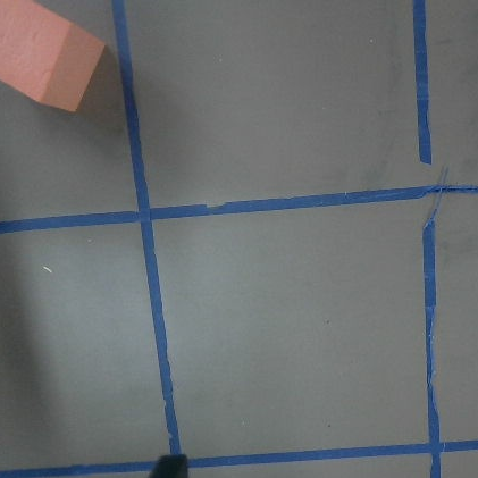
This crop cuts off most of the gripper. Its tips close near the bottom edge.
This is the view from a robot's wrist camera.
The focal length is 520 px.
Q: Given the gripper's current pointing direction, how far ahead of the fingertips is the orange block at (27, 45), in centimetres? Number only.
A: 23.6
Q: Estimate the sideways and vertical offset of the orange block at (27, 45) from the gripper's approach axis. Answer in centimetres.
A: 21.3 left / 20.1 up
